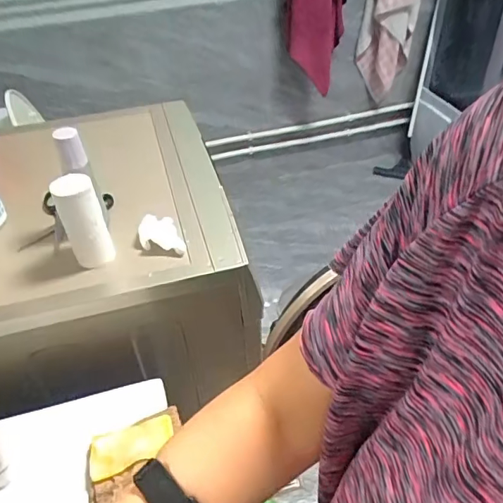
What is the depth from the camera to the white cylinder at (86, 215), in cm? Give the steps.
Edges: (65, 174), (98, 267)
Physical size parallel to the image plane ≈ 13.5 cm
Apparent size = √((98 − 65)² + (267 − 174)²) = 99 px
Focal length ≈ 480 px
Distance from the camera = focal length × physical size / apparent size = 480 × 13.5 / 99 = 65.5 cm
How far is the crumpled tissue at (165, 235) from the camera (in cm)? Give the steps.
Edges: (139, 240), (183, 240)
Physical size parallel to the image plane ≈ 6.8 cm
Apparent size = 183 − 139 = 44 px
Distance from the camera = focal length × physical size / apparent size = 480 × 6.8 / 44 = 74.2 cm
